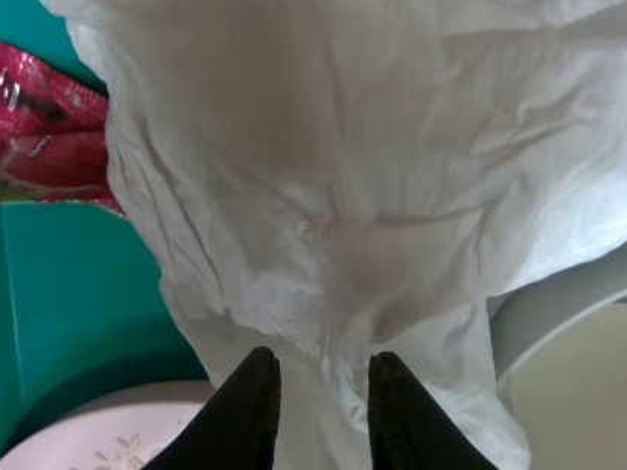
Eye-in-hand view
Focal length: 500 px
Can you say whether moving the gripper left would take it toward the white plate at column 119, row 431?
yes

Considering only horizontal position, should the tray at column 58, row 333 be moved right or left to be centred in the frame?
right

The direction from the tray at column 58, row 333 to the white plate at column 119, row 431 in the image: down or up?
down

